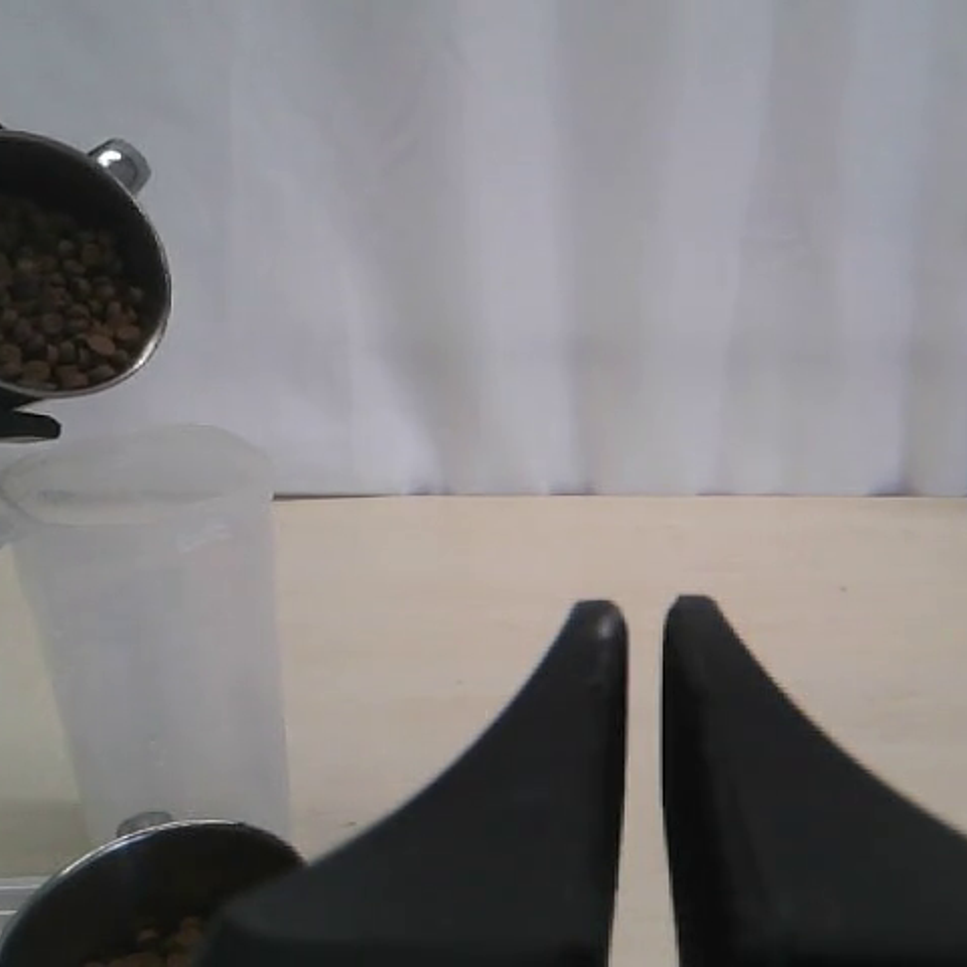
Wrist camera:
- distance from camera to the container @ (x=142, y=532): 0.301 m
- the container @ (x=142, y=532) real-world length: 0.128 m
